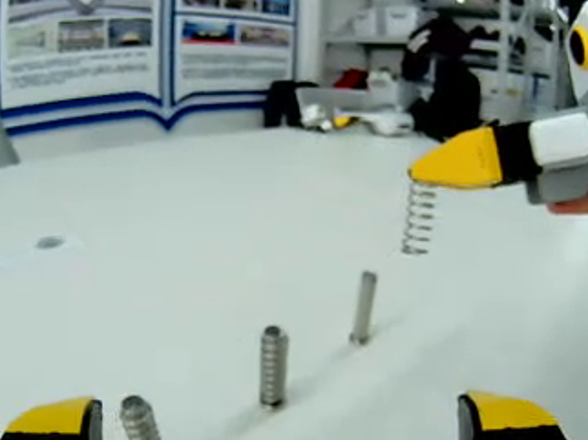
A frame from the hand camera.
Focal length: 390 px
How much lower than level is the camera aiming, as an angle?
roughly 21°
